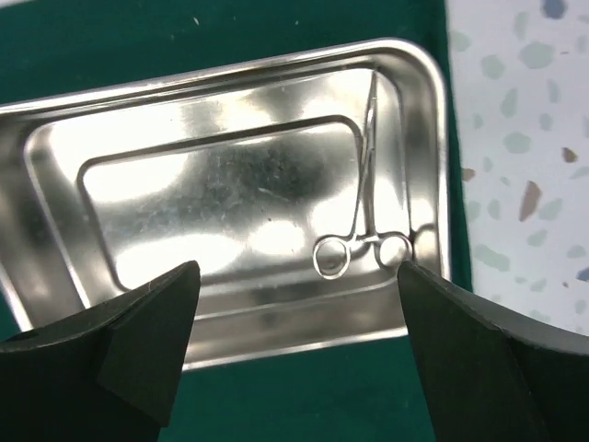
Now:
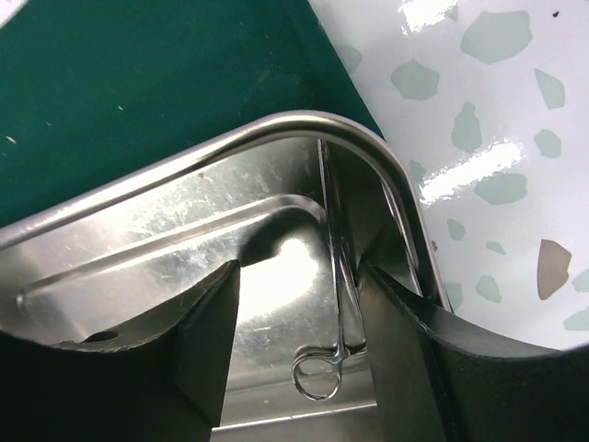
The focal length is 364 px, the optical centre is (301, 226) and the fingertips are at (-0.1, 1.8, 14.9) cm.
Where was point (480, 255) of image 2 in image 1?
[496, 185]
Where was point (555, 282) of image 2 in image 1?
[529, 210]
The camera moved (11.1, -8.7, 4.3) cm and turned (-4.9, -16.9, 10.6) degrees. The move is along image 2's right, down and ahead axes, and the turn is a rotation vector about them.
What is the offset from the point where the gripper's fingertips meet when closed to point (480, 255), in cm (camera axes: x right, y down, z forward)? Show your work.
Match in image 1: (496, 185)
Lens distortion: small
Without the rotation = (496, 185) rotated by (4.9, 16.9, -10.6) degrees = (653, 82)
Disparity in x = 653 - 480 = 173 px
Pixels from centre = 653 - 301 = 352 px
Depth = (focal length * move right - pixels from centre * move ahead) / disparity = (364 * 11.1 - 352 * 4.3) / 173 = (4040.4 - 1513.6) / 173 = 2526.8 / 173 = 14.6 cm
Right of the camera = (x - centre x) * depth / focal length = (480 - 301) * 14.6 / 364 = 7.2 cm
Down from the camera = (y - centre y) * depth / focal length = (255 - 226) * 14.6 / 364 = 1.2 cm
Offset = (right, down, depth) - fingertips = (7.2, 1.2, 14.6) - (-0.1, 1.8, 14.9) = (7.3, -0.6, -0.3) cm
Between the fingers? no
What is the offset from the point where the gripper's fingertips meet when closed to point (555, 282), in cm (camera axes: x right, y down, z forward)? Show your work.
Match in image 1: (529, 210)
Lens distortion: small
Without the rotation = (529, 210) rotated by (4.9, 16.9, -10.6) degrees = (711, 103)
Disparity in y = 103 - 282 = -179 px
Pixels from centre = 103 - 226 = -123 px
Depth = (focal length * move down - pixels from centre * move ahead) / disparity = (364 * (-8.7) - (-123) * 4.3) / (-179) = (-3166.8 - (-528.9)) / (-179) = -2637.9 / (-179) = 14.7 cm
Right of the camera = (x - centre x) * depth / focal length = (555 - 301) * 14.7 / 364 = 10.3 cm
Down from the camera = (y - centre y) * depth / focal length = (282 - 226) * 14.7 / 364 = 2.3 cm
Offset = (right, down, depth) - fingertips = (10.3, 2.3, 14.7) - (-0.1, 1.8, 14.9) = (10.4, 0.5, -0.2) cm
Between the fingers? no
